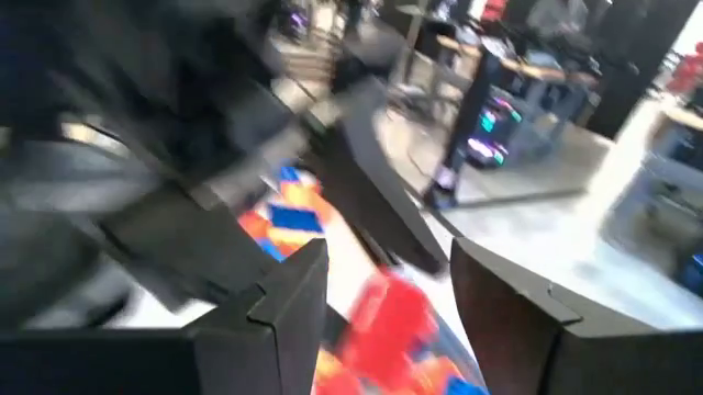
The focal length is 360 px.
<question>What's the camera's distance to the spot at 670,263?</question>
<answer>Approx. 7.3 ft</answer>
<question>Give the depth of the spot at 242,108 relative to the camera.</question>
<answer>Approx. 0.4 ft</answer>
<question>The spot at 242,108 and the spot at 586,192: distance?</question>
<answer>Approx. 11.3 ft</answer>
